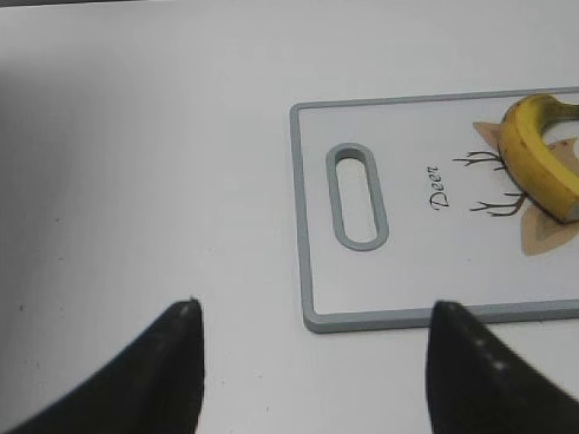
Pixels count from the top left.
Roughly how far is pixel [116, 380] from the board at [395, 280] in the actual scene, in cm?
33.4 centimeters
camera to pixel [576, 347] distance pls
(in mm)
375 millimeters
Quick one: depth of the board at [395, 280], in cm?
40.5 centimeters
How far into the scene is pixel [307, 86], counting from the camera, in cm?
55.3 centimeters
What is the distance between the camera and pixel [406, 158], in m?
0.480 meters
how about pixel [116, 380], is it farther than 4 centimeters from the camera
yes
